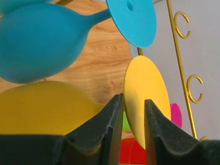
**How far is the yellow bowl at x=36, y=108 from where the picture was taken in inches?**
8.5

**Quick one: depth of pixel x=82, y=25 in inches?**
8.0

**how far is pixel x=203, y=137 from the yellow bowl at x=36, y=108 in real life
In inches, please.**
26.8

